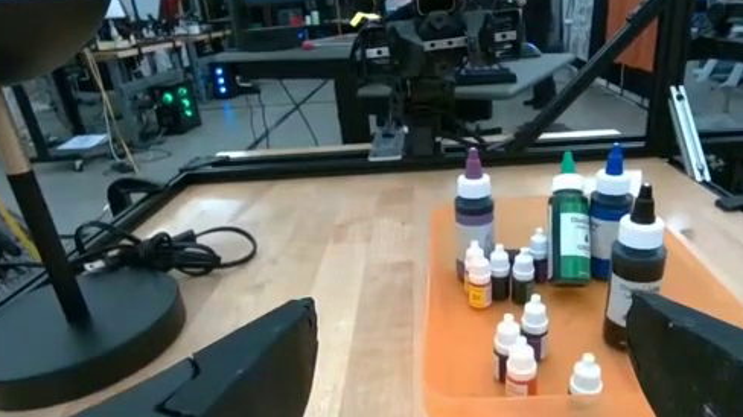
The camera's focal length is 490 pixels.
[request] Estimate depth: the small bottles located at (x=518, y=353). A rough figure will do.
[reply] Around 0.30 metres.
[request] up or down, end-effector frame, gripper line to the small bottles located at (x=518, y=353), how far
A rough figure will do.
[reply] 0.12 metres down.
[request] To grab the small bottles located at (x=518, y=353), do I steer left or right?
[reply] Right.
[request] How much does the wrist need to advance for the fingertips to be even with the taller dark bottles located at (x=637, y=265)? A rough figure will do.
[reply] Around 0.20 metres.
